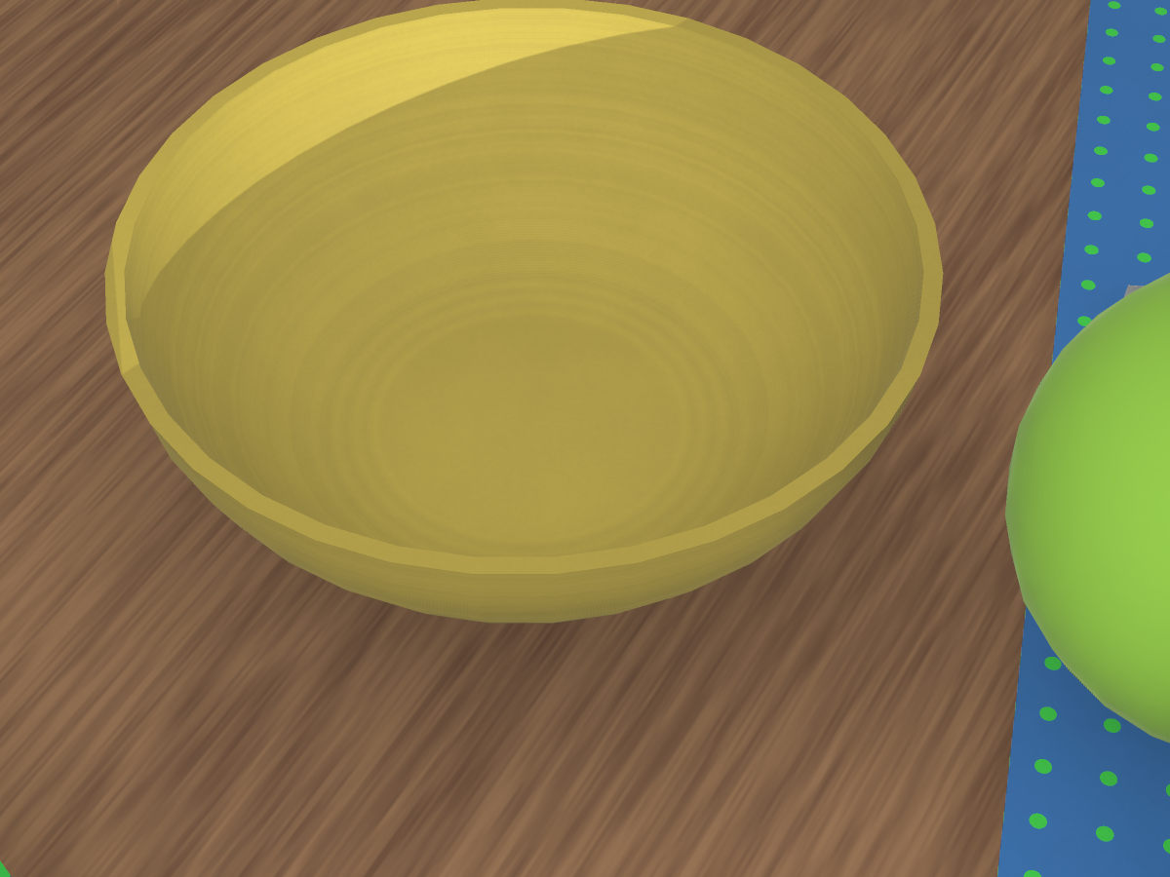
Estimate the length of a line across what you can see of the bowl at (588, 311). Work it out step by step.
Physical size: about 12.8 cm
Edges: (106, 311), (939, 311)
Size in pixels = 939 - 106 = 833 px
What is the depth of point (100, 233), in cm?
39.4
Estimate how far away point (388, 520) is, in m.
0.340
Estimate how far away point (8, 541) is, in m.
0.343
